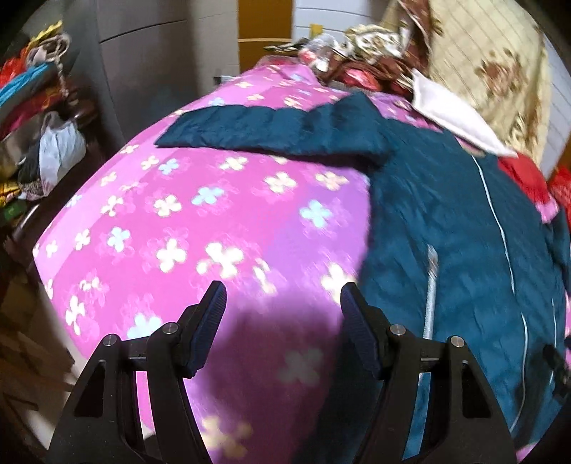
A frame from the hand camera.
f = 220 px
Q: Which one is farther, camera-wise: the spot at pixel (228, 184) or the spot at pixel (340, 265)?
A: spot at pixel (228, 184)
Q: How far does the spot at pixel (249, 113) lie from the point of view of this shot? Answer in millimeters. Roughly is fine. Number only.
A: 375
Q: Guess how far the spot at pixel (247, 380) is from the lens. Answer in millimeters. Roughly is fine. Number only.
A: 147
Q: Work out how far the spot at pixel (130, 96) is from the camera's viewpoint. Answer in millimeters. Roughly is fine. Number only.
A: 648
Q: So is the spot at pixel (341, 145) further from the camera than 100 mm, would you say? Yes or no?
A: yes
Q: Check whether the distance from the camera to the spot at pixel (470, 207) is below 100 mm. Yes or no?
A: no
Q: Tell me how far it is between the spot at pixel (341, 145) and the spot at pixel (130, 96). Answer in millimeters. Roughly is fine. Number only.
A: 967
